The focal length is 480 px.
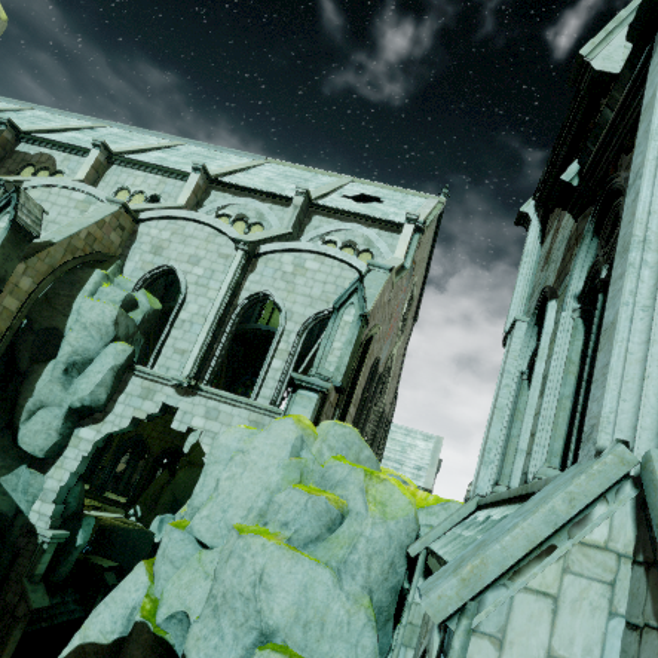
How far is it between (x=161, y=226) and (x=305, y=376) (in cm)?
1275

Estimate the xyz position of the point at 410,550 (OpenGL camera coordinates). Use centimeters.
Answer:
(167, -448, -915)

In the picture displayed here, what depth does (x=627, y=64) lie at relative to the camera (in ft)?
19.9

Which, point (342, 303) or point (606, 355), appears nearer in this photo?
point (606, 355)

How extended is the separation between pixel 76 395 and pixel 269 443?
10.1 metres

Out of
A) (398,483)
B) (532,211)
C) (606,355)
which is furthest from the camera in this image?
(532,211)

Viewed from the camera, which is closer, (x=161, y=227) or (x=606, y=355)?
(x=606, y=355)

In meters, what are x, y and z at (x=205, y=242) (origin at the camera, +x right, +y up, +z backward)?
(-5.23, 3.66, -21.71)

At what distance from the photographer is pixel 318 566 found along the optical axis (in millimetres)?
9057

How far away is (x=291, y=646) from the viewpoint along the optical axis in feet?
27.5

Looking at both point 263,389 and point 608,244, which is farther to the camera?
point 263,389

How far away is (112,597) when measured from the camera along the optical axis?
1128 centimetres

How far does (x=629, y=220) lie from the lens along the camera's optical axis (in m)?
4.25

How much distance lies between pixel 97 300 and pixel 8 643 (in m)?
12.2

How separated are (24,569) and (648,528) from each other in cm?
2020

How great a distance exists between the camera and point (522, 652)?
2846 mm

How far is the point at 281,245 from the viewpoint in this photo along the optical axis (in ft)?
68.8

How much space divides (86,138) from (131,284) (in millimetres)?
16163

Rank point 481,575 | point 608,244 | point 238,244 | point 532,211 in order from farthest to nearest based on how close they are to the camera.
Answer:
point 238,244 → point 532,211 → point 608,244 → point 481,575

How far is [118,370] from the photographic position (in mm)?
18844

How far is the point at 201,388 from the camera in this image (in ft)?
61.0

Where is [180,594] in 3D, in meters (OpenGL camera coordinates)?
(-3.27, -5.96, -10.58)

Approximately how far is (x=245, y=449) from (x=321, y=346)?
356 cm
